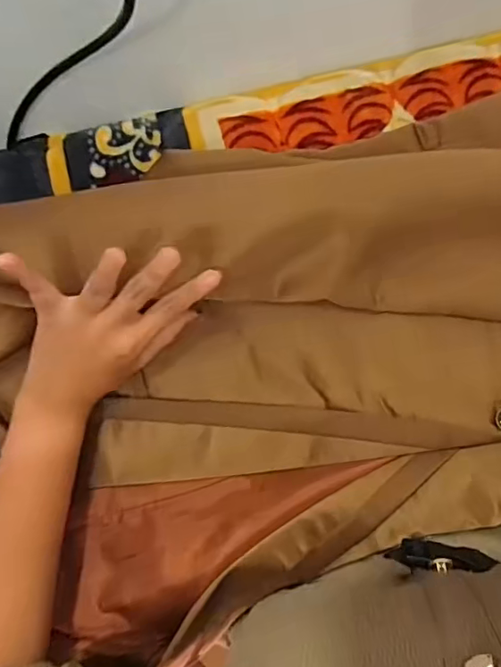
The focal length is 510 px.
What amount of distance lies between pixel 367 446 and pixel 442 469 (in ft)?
0.198

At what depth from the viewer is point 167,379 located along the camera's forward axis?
0.418 m

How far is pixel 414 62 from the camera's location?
0.443 metres

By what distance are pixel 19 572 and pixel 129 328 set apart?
0.556 feet

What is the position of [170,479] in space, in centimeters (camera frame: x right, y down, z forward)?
(-5.6, 11.2, 39.9)

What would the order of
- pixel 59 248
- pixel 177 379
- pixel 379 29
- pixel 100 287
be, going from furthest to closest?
pixel 379 29
pixel 177 379
pixel 59 248
pixel 100 287

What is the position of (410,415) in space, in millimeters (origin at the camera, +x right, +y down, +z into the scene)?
(125, 64, 373)

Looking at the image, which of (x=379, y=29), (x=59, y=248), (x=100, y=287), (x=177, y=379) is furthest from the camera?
(x=379, y=29)

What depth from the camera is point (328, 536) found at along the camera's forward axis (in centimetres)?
35.8

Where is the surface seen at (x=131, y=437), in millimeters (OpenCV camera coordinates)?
(-85, 81, 410)

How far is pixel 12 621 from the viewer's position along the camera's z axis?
343 millimetres

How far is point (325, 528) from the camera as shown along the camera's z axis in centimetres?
36.0

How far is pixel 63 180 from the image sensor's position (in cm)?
47.7

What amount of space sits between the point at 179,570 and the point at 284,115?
1.240ft

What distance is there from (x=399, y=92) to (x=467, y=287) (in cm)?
18.7

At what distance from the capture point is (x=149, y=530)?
39.3cm

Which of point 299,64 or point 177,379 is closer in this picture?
point 177,379

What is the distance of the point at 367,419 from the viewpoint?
37.9cm

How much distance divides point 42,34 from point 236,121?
0.513 ft

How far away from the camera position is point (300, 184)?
398 mm

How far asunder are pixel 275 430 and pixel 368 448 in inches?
2.88

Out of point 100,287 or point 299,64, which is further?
point 299,64

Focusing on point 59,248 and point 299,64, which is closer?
point 59,248
